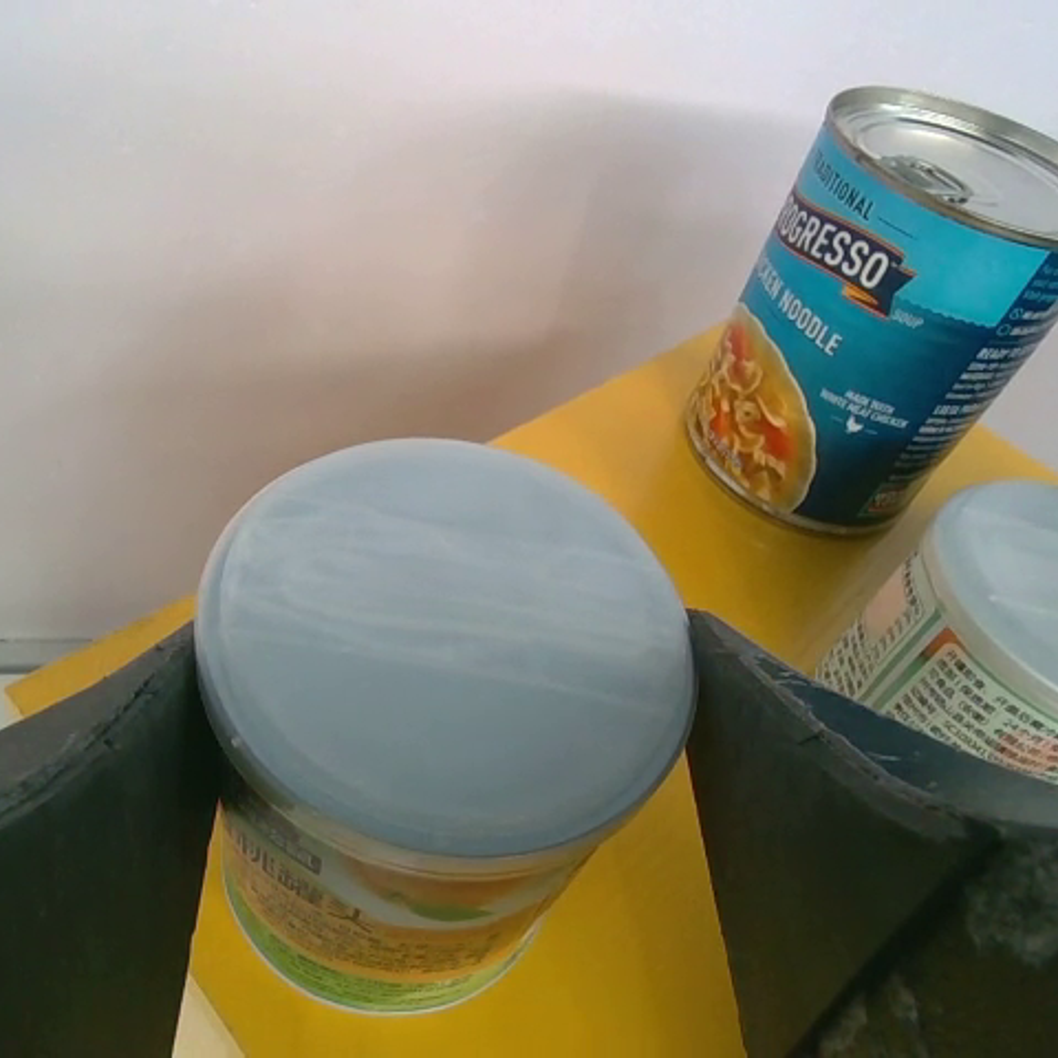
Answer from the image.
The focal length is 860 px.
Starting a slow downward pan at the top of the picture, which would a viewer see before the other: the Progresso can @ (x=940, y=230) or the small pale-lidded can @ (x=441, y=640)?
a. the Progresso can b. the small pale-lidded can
a.
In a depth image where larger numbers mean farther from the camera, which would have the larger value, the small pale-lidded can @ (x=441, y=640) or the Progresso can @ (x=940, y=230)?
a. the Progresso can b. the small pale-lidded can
a.
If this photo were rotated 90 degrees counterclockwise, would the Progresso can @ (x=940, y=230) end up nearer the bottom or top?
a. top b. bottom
a.
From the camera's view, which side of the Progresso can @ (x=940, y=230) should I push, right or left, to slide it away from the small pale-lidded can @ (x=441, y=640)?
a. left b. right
a.
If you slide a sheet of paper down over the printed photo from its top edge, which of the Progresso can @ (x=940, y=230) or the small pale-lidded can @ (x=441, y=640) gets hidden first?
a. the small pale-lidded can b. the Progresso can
b.
